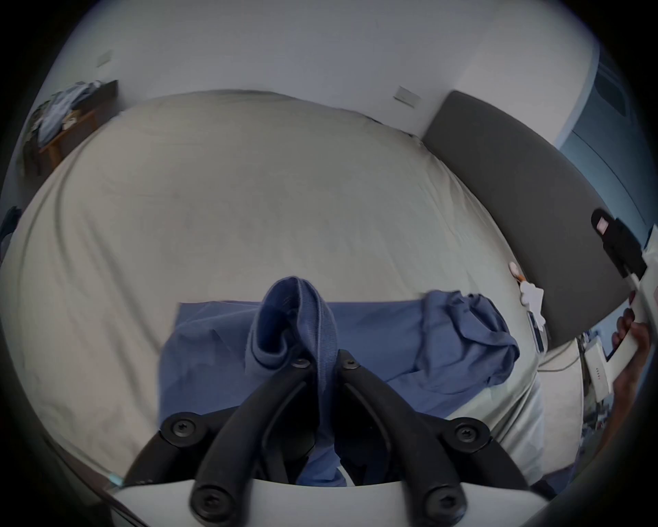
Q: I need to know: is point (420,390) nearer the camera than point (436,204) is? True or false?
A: true
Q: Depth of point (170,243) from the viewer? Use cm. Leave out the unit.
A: 19.8
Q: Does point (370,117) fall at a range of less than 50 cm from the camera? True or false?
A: false
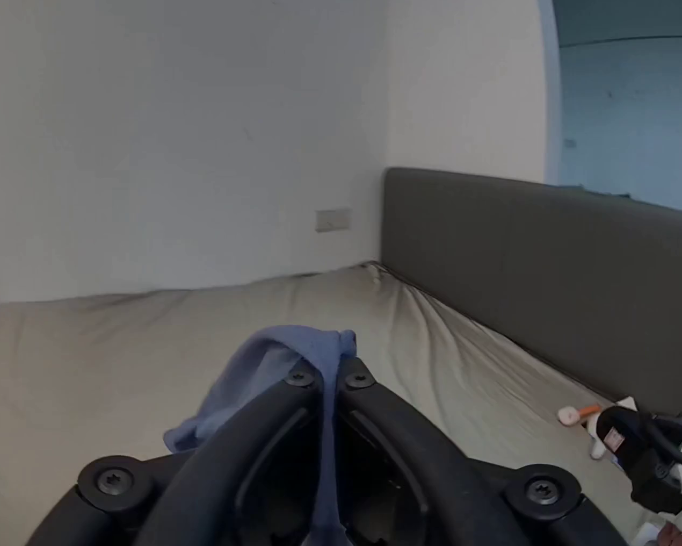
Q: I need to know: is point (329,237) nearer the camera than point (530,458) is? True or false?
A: false
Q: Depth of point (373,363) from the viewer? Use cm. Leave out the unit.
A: 84.8
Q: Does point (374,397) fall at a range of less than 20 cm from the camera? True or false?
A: true
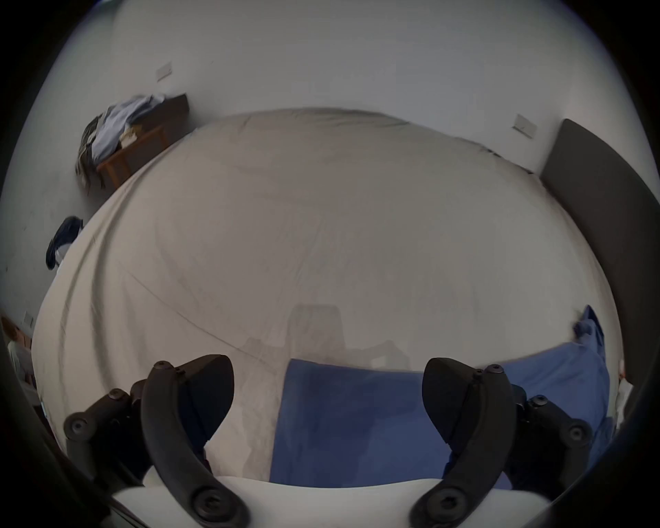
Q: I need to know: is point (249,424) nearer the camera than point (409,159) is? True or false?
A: true
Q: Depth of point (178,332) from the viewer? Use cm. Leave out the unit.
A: 15.8
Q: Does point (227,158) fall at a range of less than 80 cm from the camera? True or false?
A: true
